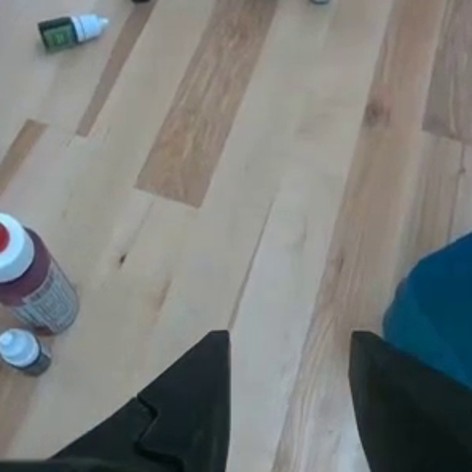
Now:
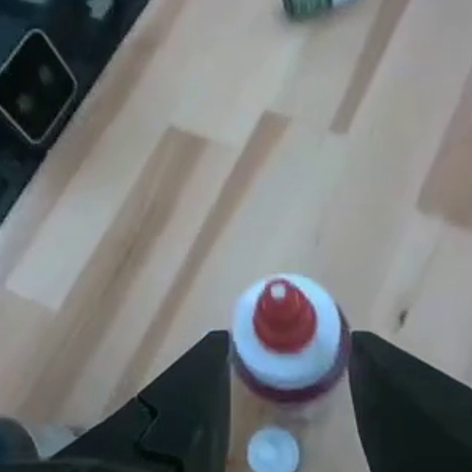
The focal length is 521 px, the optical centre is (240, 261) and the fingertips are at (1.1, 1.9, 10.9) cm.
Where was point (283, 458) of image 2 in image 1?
[25, 349]
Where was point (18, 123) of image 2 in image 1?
out of view
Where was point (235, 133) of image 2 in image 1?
[3, 136]
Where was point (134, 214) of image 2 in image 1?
out of view
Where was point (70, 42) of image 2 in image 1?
out of view
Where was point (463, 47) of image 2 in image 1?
[172, 75]
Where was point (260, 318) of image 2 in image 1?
out of view
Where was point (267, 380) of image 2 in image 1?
out of view
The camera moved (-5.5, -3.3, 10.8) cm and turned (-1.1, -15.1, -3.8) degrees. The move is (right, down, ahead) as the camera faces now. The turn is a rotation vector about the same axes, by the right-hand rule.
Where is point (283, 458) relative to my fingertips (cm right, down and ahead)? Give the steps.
In image 1: (25, 349)
Lens distortion: small
Corrected for the turn = (25, 349) rotated by (1.1, 15.1, 3.8) degrees = (169, 324)
Shift in y = 324 - 458 = -134 px
Pixels from centre = 324 - 261 = 63 px
Depth = (focal length * move down - pixels from centre * move ahead) / shift = (521 * (-3.3) - 63 * 10.8) / (-134) = (-1719.3 - 680.4) / (-134) = -2399.7 / (-134) = 17.9 cm
Right of the camera = (x - centre x) * depth / focal length = (283 - 240) * 17.9 / 521 = 1.5 cm
Down from the camera = (y - centre y) * depth / focal length = (458 - 261) * 17.9 / 521 = 6.8 cm
Offset = (right, down, depth) - fingertips = (1.5, 6.8, 17.9) - (1.1, 1.9, 10.9) = (0.4, 4.9, 7.0) cm
Would closing now pinch that exact spot? no
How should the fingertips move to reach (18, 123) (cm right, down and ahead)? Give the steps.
In image 1: out of view, so can't triangulate
Depth by eye ~ 24.8 cm
Right of the camera = (x - centre x) * depth / focal length = (18 - 240) * 24.8 / 521 = -10.6 cm
Down from the camera = (y - centre y) * depth / focal length = (123 - 261) * 24.8 / 521 = -6.6 cm
Offset = (right, down, depth) - fingertips = (-10.6, -6.6, 24.8) - (1.1, 1.9, 10.9) = (-11.7, -8.5, 13.9) cm
Would closing now pinch that exact spot? no
